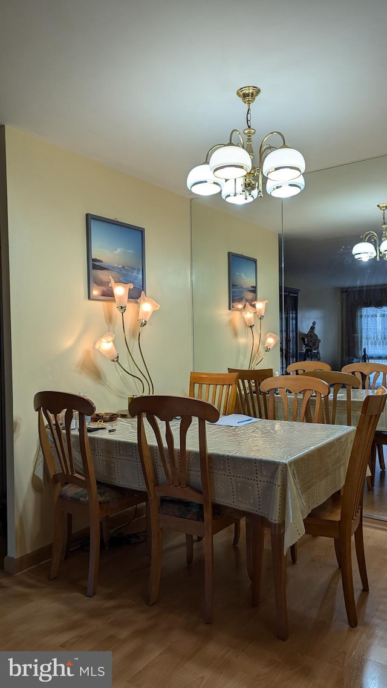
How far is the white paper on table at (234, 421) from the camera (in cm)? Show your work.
Opposite edges: (217, 420), (259, 420)
Physical size ≈ 25.2 cm
Size in pixels = 259 − 217 = 42 px
Focal length ≈ 490 px
Distance = focal length × physical size ÷ size in pixels = 490 × 25.2 ÷ 42 = 294.0 cm
